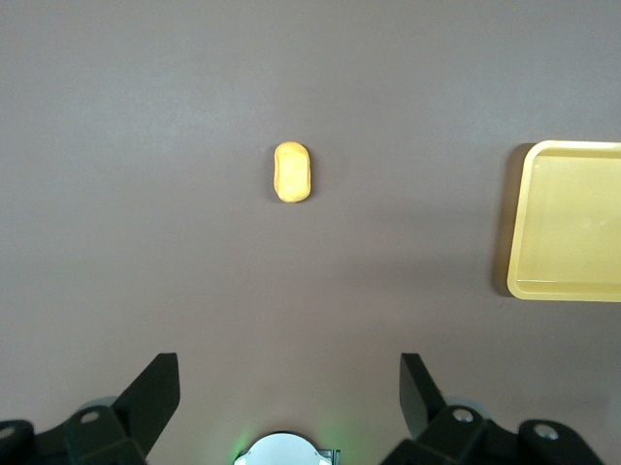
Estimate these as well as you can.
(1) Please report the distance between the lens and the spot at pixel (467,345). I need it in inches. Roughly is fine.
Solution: roughly 26in
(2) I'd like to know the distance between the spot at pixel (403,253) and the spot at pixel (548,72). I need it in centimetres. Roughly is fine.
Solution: roughly 36cm
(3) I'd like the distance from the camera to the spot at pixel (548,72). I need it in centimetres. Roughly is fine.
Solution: roughly 58cm
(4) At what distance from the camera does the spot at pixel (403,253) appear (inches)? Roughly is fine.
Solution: roughly 25in
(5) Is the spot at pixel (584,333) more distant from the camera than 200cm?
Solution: no
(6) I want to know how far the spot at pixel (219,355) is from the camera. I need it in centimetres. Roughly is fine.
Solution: roughly 68cm
